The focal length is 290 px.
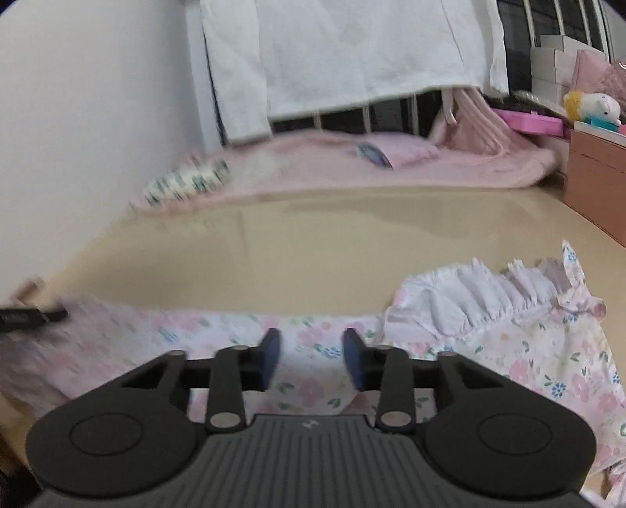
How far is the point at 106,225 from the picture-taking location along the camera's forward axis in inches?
18.38

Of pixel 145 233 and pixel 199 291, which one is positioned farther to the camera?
pixel 145 233

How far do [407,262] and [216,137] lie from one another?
80.0 centimetres

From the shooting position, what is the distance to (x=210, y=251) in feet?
1.141

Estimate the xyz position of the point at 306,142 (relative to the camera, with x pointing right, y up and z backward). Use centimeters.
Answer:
(-1.3, 31.7, -70.6)

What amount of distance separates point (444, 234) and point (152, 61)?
73.4cm

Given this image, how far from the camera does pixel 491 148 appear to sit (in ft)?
1.783

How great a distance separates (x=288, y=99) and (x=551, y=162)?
0.632 meters

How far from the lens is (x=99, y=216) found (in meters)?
0.456

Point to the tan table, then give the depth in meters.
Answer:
(313, 242), 0.359 meters

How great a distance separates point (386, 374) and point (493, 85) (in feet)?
2.496

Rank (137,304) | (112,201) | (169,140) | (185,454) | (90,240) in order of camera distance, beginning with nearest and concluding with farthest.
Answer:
(185,454) → (137,304) → (90,240) → (112,201) → (169,140)

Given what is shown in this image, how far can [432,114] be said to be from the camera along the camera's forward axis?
0.628 meters

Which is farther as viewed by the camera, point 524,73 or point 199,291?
point 524,73

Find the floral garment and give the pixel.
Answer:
[313, 344]

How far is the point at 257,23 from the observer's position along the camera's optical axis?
1.763 ft

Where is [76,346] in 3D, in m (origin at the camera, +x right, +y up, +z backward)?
(-0.209, -0.071, -0.190)

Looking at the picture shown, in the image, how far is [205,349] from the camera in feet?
0.589

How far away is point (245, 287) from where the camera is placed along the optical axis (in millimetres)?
274
